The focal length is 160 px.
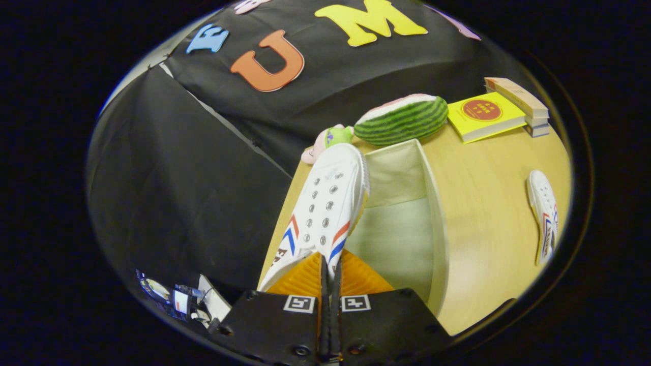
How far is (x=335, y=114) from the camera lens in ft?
2.06

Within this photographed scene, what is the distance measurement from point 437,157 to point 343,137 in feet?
0.87

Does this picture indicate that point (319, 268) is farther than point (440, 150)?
No

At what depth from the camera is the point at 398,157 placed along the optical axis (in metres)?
0.22

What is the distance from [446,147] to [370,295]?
446 millimetres

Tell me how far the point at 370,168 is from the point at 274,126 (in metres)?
0.64

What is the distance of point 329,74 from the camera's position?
1.580ft

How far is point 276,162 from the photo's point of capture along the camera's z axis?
923 millimetres

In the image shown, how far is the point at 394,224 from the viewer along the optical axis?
0.28m

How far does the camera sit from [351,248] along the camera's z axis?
1.001 ft

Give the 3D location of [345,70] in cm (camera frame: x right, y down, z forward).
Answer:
(5.5, -48.5, 45.9)

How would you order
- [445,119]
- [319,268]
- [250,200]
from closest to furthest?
1. [319,268]
2. [445,119]
3. [250,200]

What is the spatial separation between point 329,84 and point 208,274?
1098 millimetres

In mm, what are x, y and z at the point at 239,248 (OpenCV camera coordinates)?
(-443, 355, 651)

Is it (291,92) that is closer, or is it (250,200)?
(291,92)

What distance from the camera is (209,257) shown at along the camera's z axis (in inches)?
20.60

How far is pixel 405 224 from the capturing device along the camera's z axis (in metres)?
0.27

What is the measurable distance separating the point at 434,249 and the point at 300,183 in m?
0.48

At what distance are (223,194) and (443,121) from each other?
922 millimetres

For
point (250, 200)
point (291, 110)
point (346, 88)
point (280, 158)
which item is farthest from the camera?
point (280, 158)

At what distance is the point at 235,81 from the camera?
50.1 centimetres

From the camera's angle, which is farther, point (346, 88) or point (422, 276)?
point (346, 88)

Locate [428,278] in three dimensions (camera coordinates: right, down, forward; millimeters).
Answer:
(158, 173, 182)
